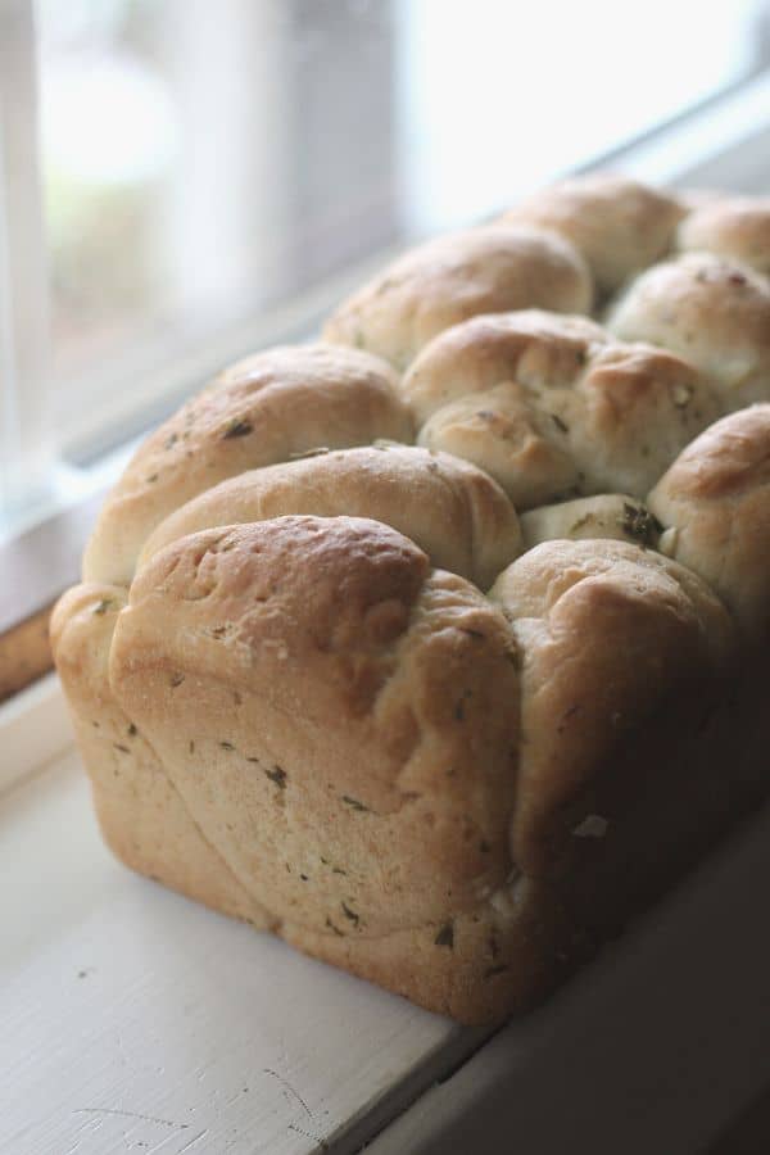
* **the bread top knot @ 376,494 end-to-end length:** 7.5cm
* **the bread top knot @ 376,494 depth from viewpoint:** 46.8cm
